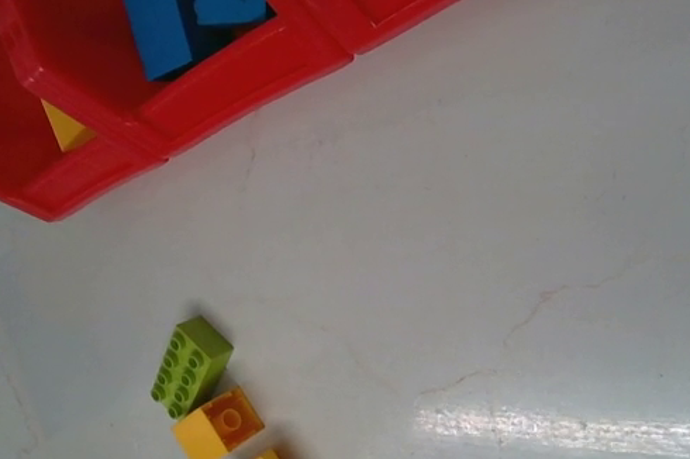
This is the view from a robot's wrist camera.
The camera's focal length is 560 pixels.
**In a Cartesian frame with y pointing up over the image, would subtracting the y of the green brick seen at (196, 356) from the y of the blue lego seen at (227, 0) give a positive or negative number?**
positive

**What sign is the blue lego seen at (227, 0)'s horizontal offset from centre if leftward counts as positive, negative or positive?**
positive

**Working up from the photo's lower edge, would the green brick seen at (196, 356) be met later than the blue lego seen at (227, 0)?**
no

